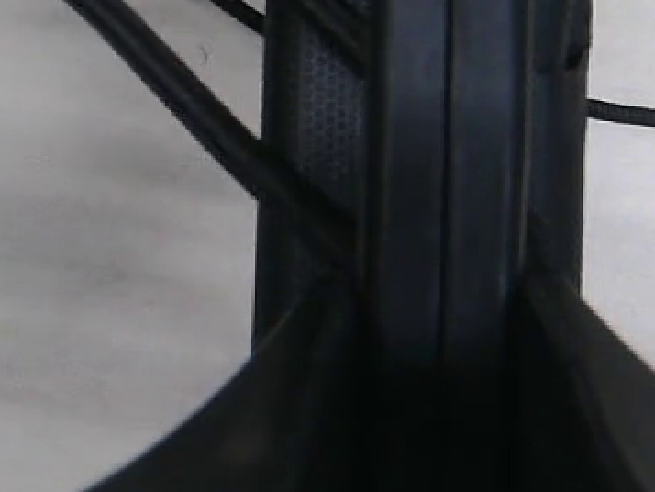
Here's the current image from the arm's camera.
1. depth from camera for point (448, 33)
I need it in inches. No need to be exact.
4 in
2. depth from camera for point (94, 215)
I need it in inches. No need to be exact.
14 in
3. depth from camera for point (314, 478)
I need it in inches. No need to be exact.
3 in
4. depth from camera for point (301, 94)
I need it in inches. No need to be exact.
6 in
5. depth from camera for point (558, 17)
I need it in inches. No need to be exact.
5 in
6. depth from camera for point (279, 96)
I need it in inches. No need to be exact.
6 in
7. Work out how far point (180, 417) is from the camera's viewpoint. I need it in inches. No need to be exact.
14 in
